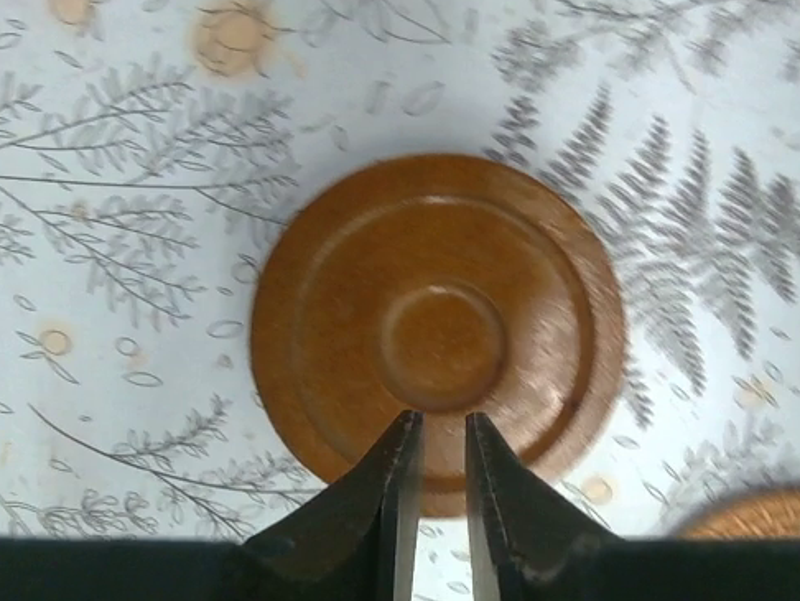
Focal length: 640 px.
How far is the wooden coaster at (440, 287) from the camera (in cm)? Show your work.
Real size ≈ 11.0 cm
Edges: (263, 270), (616, 392)
Size in the image = √((616 − 263)² + (392 − 270)²) = 373 px
Depth = focal length × real size ÷ size in the image = 640 × 11.0 ÷ 373 = 18.9 cm
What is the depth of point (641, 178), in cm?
18.4
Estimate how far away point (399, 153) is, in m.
0.182
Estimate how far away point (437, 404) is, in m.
0.194
